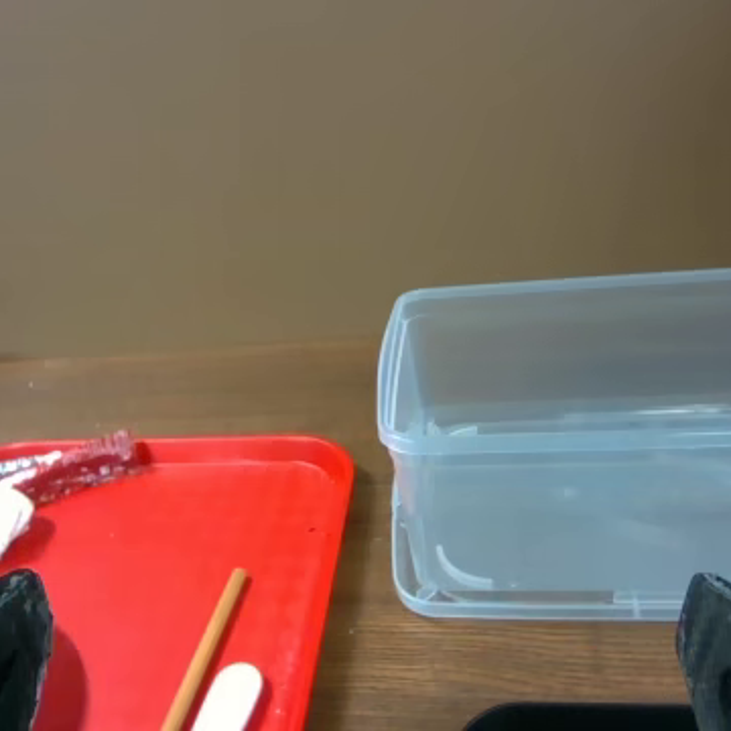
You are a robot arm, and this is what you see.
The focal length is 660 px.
sideways + vertical offset from gripper axis to the wooden chopstick at (187, 693)
Answer:
Left by 7.8 centimeters and down by 18.2 centimeters
How deep is the wooden chopstick at (187, 693) relative to the fingertips, in the gripper's pointing direction?
Answer:
Approximately 13.1 centimeters
